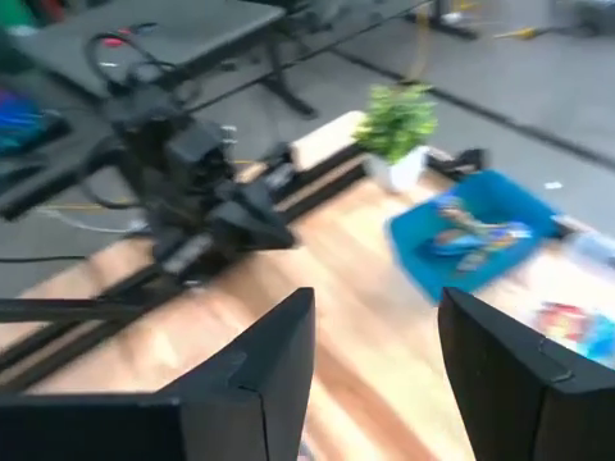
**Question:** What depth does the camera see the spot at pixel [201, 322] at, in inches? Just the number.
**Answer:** 22.8

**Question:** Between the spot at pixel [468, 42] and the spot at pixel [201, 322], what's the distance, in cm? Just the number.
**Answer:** 290.3

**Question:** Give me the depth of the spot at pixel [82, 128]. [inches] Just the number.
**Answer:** 36.5

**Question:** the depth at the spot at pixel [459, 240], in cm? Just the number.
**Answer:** 54.1

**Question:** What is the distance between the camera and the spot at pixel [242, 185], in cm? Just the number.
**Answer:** 42.0

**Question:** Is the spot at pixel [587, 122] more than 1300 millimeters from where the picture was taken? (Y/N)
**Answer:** Y.

